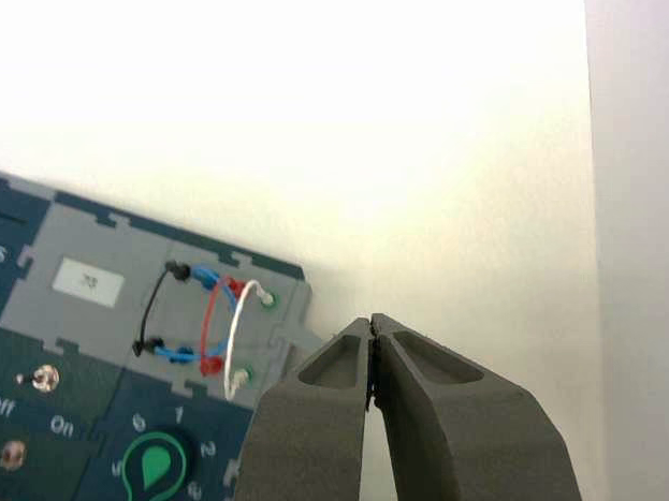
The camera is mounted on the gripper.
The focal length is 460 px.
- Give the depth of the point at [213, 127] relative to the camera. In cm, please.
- Around 44.7cm
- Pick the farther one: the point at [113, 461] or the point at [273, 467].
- The point at [113, 461]
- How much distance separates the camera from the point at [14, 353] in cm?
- Around 33.3cm
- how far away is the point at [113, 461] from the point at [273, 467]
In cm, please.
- Around 31.0cm
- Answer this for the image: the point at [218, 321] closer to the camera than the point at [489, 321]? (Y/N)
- Y
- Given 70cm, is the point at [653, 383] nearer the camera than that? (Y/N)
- Y
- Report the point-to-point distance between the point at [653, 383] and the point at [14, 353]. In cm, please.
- Around 49.2cm
